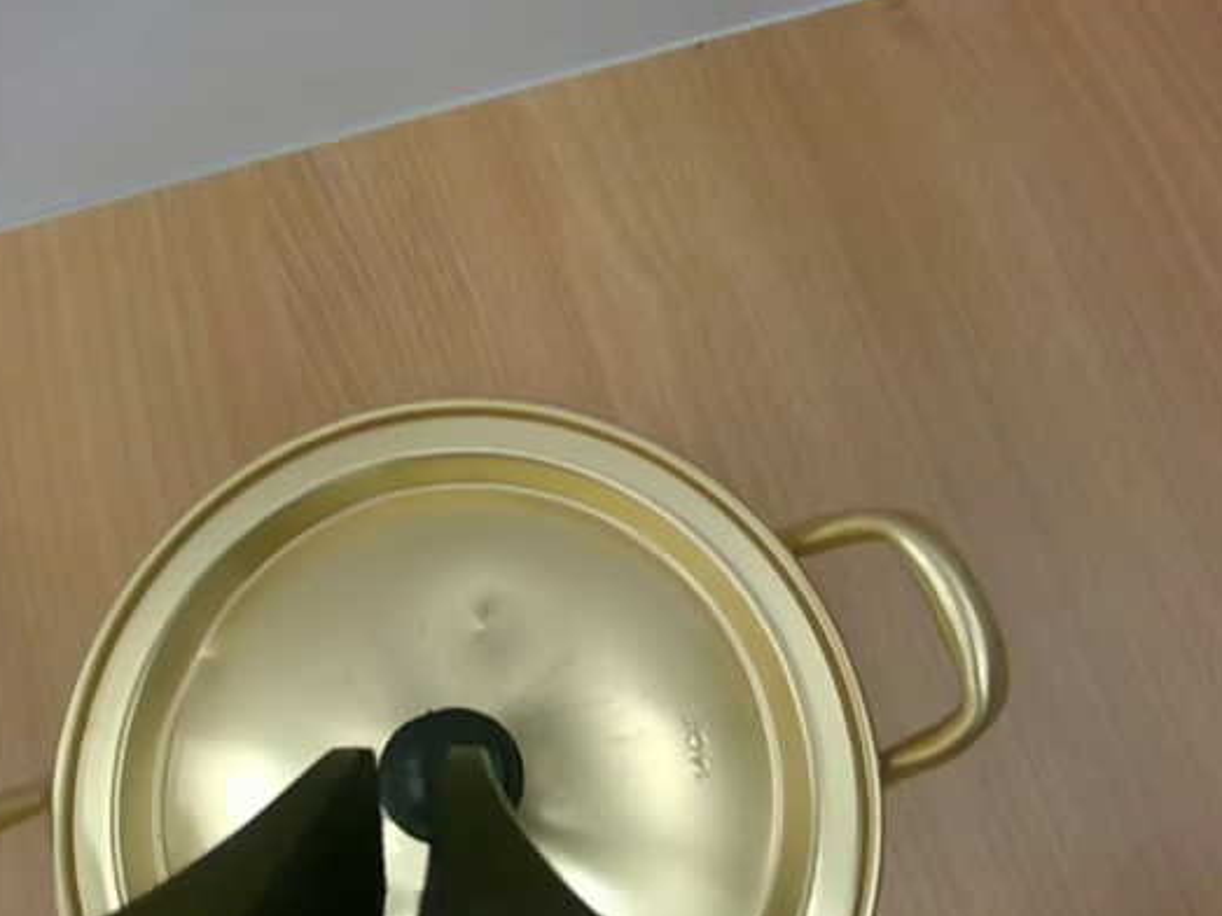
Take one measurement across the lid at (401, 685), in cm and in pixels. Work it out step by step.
Physical size ≈ 16.6 cm
Endpoints: (106, 628), (874, 778)
Size in pixels = √((874 − 106)² + (778 − 628)²) = 783 px
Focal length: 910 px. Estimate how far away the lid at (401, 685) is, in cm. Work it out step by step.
Depth = focal length × physical size / size in pixels = 910 × 16.6 / 783 = 19.3 cm
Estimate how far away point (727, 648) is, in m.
0.195
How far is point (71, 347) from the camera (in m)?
0.292
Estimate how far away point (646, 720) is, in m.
0.190
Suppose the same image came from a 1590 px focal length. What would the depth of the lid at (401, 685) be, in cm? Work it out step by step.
Depth = focal length × physical size / size in pixels = 1590 × 16.6 / 783 = 33.7 cm
